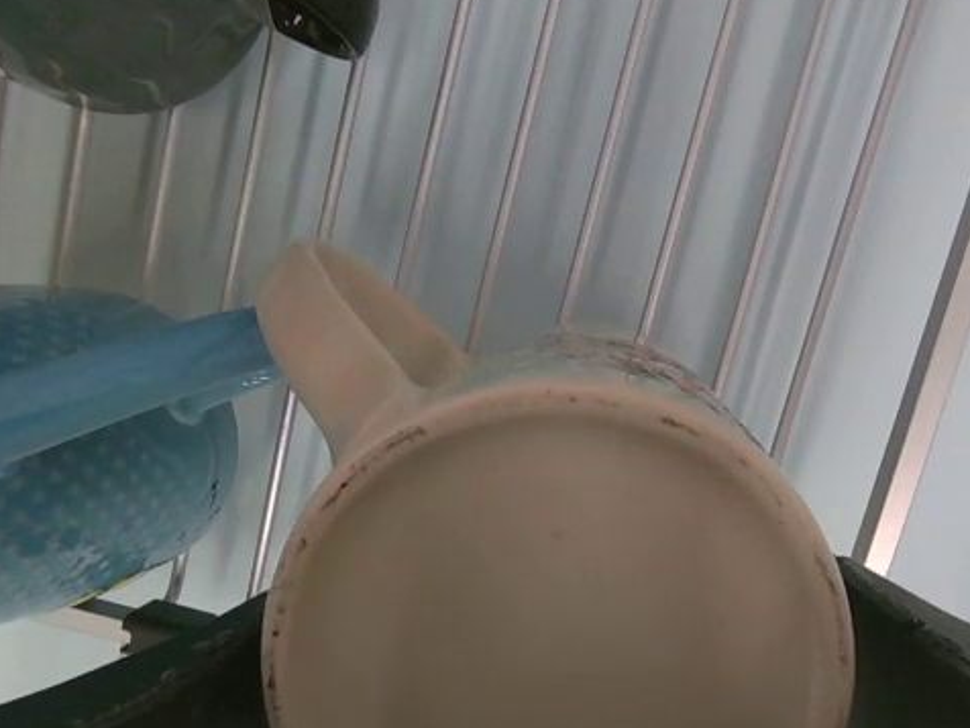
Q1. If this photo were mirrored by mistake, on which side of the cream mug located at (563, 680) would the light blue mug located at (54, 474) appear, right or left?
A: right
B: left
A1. A

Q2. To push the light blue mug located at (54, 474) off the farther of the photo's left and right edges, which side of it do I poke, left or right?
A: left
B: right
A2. A

